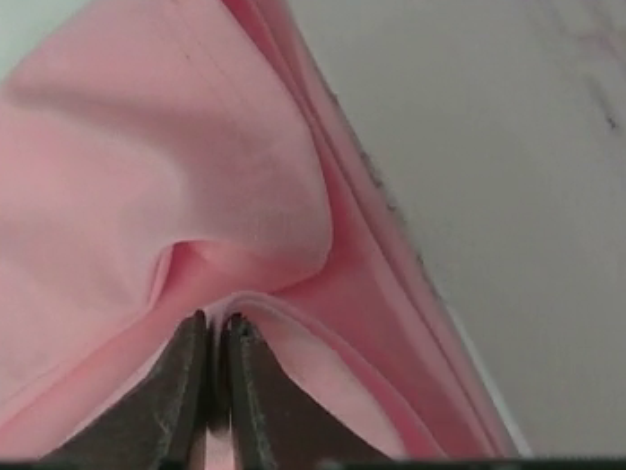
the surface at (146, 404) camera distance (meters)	0.096
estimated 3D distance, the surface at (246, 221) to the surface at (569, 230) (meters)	0.070
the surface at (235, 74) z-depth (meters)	0.175
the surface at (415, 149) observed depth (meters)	0.168
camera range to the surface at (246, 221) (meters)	0.165
